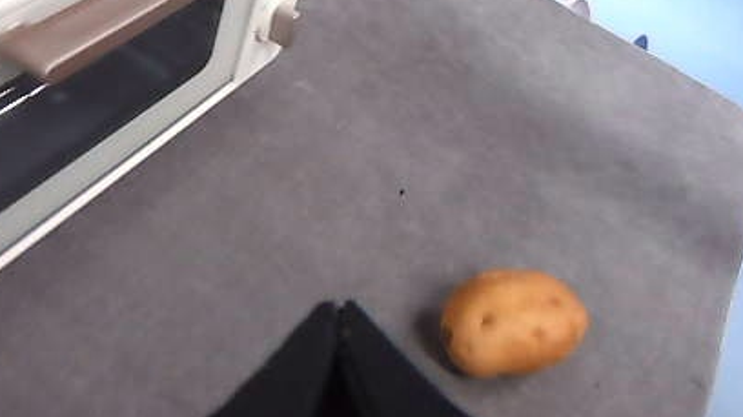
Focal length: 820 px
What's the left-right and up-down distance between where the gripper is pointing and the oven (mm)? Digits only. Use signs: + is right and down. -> (-129, -3)
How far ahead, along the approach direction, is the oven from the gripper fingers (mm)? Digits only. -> 224
